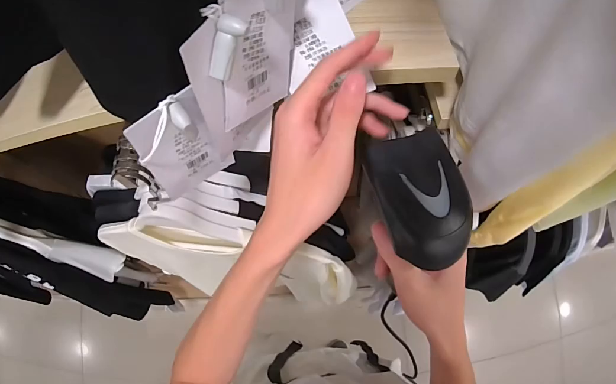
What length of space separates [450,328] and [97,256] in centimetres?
80.3

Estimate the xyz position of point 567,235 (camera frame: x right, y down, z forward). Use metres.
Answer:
(0.544, 0.092, 0.614)

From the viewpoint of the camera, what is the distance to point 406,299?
10.97 inches

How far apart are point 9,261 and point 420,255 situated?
939mm

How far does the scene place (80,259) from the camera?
72.0cm

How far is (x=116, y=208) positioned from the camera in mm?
581

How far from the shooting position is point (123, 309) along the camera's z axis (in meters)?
0.931

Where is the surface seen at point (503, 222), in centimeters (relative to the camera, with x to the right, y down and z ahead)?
(15.8, 2.5, 26.3)

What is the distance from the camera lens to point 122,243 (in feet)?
2.122

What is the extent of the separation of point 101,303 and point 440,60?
94.5 centimetres

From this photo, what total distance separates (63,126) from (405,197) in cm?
34.6

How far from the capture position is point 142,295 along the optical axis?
39.64 inches

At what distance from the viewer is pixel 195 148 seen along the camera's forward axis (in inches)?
11.73

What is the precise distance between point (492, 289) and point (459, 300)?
0.626 m

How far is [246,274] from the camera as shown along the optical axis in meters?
0.280

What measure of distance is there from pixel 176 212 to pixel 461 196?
385mm

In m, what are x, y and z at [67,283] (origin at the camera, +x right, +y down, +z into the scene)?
(-0.581, 0.223, 0.720)

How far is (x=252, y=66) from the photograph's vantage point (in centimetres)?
25.8
